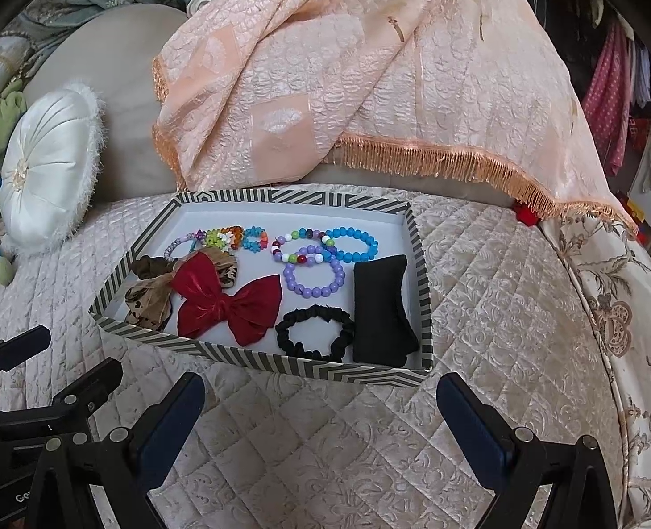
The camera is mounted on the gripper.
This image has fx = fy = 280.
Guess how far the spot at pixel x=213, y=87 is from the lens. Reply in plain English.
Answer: About 33.5 centimetres from the camera.
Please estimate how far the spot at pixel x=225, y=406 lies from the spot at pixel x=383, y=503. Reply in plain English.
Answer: Best guess: 14.2 centimetres.
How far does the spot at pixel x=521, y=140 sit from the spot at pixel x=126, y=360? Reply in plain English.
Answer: Estimated: 63.1 centimetres.
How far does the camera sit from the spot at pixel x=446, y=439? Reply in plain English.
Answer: Somewhere near 16.7 centimetres.
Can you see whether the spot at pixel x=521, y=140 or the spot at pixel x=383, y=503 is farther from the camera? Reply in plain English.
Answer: The spot at pixel x=521, y=140 lies farther out.
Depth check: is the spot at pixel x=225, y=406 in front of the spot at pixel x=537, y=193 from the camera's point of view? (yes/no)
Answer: Yes.
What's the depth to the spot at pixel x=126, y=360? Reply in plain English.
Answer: 20.8 centimetres from the camera.
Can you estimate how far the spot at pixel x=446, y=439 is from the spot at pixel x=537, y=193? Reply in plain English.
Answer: Close to 48.3 centimetres.
